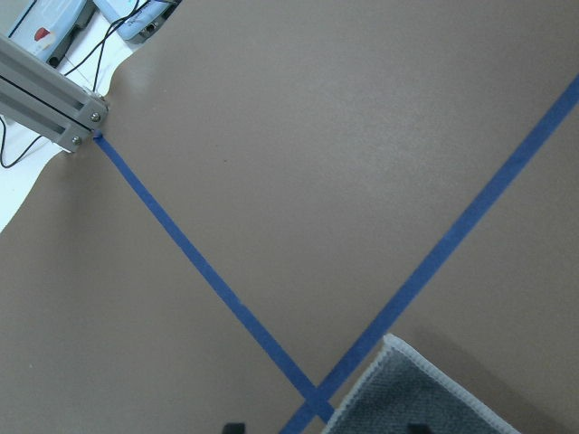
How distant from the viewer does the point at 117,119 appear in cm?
44.9

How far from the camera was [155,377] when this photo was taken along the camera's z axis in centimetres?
31.1

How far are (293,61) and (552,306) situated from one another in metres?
0.265

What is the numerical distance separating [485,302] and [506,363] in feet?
0.104

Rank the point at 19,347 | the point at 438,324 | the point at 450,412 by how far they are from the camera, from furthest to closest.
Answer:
the point at 19,347 > the point at 438,324 > the point at 450,412

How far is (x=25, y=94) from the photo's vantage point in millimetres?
396

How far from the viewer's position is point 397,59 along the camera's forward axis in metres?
0.308

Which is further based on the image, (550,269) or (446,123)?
(446,123)

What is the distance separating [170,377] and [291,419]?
0.336 feet

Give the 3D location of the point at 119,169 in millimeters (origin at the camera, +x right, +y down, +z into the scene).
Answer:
(-170, -46, 418)

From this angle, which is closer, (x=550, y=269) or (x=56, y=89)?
(x=550, y=269)

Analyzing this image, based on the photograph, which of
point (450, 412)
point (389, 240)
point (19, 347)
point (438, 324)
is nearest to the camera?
point (450, 412)

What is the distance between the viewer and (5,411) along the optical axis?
375 mm

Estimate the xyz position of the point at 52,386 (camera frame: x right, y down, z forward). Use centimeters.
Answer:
(-20.4, 14.8, 35.9)

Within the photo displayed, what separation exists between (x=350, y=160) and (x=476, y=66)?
0.102 metres

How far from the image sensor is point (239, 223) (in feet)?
1.063

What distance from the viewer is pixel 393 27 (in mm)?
320

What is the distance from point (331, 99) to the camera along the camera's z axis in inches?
12.75

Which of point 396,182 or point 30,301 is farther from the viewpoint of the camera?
point 30,301

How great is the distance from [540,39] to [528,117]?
0.056m

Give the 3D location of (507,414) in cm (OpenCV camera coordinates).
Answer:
(10.7, 9.8, 20.4)

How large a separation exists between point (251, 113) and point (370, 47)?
0.364 feet

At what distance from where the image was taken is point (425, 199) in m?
0.261
